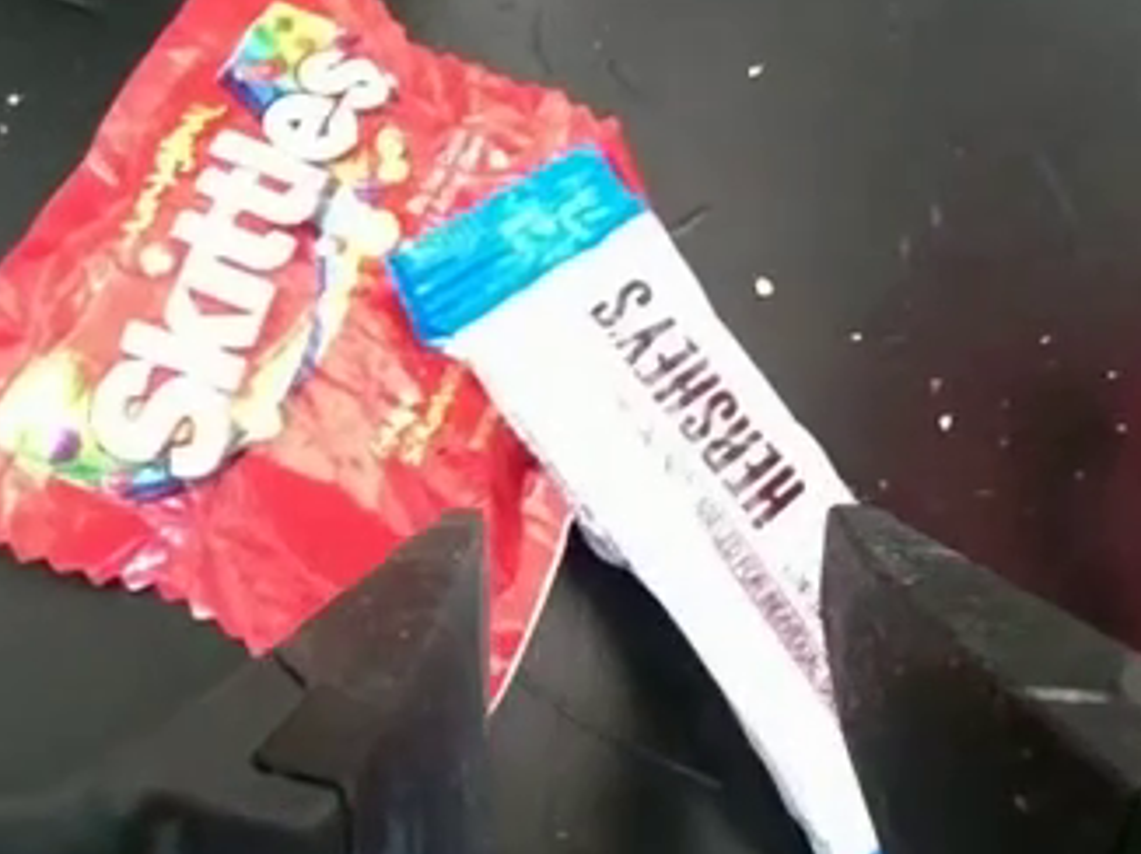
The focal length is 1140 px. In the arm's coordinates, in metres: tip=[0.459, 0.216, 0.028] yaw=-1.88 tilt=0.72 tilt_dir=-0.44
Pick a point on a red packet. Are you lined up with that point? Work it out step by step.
Red packet: pixel (183, 421)
Going straight down, the gripper lands at: (612, 609)
Error right in the image: about -0.048 m
Error up in the image: about 0.017 m
Image right, in the arm's axes = (cos(yaw), sin(yaw)) = (cos(-1.88), sin(-1.88)) = (-0.304, -0.953)
Image up, in the arm's axes = (-sin(yaw), cos(yaw)) = (0.953, -0.304)
Move = error right * image right + error up * image up = -0.048 * (-0.304, -0.953) + 0.017 * (0.953, -0.304) = (0.031, 0.041) m
Target = tip + move = (0.459, 0.216) + (0.031, 0.041) = (0.490, 0.257) m
Distance to move = sqrt(0.031^2 + 0.041^2) = 0.051 m
Lined up (within 0.02 m)? 0.051 >= 0.02, so no
